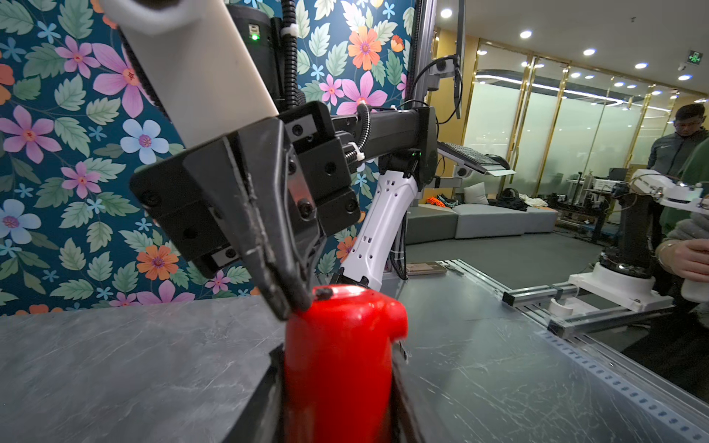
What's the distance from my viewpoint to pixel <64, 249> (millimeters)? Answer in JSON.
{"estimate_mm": 540}
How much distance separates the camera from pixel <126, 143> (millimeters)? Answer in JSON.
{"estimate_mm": 529}
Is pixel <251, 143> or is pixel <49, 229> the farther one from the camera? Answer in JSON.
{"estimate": "pixel <49, 229>"}
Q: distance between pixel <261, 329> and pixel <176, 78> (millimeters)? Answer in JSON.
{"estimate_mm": 522}
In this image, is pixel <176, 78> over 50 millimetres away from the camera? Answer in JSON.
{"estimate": true}
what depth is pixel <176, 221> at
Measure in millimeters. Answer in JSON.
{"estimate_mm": 124}
